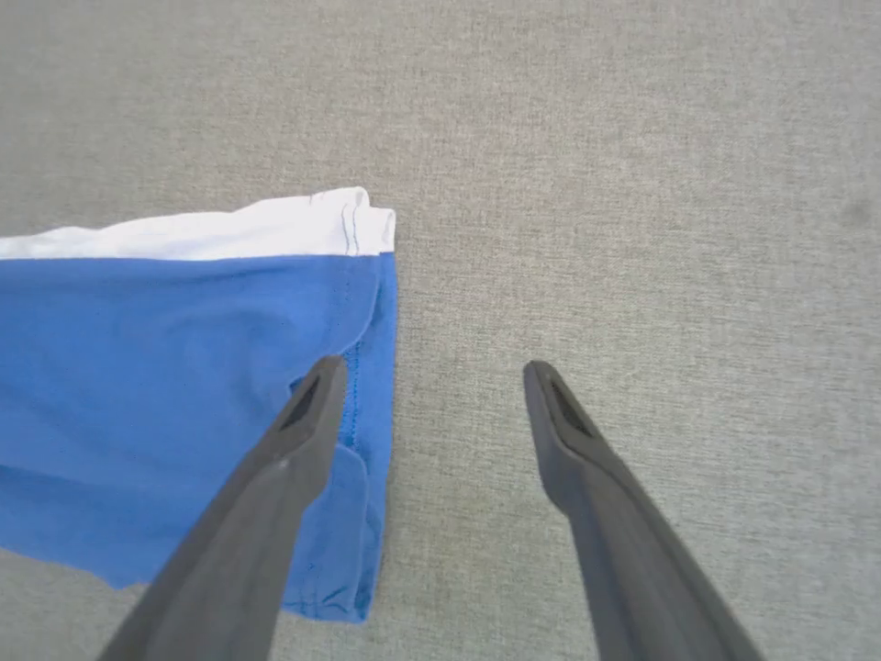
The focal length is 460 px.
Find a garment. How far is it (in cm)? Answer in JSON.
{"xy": [68, 364], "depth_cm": 18.0}
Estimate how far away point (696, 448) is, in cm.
15.4
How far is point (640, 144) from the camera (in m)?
0.180
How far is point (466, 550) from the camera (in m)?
0.157
